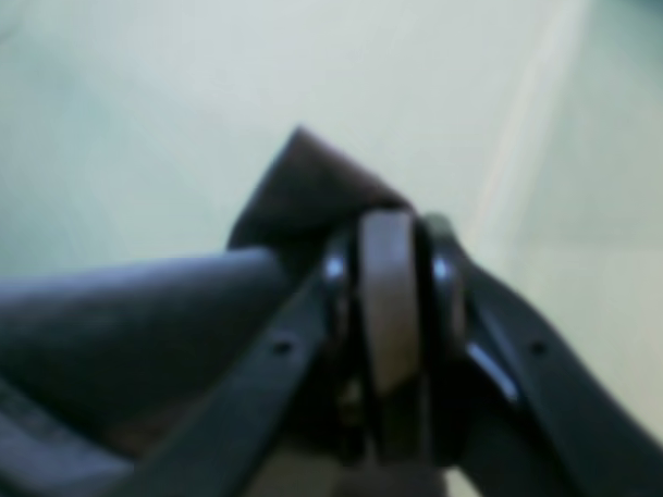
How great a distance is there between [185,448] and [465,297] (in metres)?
0.048

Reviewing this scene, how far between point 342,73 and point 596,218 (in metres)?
0.145

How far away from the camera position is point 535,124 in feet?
0.995

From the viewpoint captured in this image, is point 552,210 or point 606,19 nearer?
point 552,210

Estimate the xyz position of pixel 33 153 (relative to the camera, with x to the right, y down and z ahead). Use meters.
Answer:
(-0.123, -0.038, 0.273)

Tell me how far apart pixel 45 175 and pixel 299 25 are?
0.471 feet

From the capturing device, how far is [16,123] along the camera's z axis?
0.921 feet

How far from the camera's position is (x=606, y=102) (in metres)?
0.314

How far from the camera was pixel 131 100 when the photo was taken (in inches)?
11.46

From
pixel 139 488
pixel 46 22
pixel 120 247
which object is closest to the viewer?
pixel 139 488

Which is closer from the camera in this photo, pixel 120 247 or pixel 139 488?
pixel 139 488

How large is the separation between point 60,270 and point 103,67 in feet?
0.342

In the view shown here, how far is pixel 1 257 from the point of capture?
0.820 feet

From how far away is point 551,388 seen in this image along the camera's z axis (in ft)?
0.232

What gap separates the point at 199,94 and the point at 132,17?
56 millimetres

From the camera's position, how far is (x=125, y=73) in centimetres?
29.8

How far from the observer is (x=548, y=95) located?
0.314 metres

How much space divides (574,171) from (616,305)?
7.4 cm

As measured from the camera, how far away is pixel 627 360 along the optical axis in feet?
0.791

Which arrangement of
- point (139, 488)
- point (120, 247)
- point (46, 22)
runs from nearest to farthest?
1. point (139, 488)
2. point (120, 247)
3. point (46, 22)

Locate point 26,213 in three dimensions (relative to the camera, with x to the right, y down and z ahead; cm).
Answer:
(-12.0, -1.3, 26.0)

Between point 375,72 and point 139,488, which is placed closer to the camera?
point 139,488

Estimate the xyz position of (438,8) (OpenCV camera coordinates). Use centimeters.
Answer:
(6.1, -13.3, 34.1)
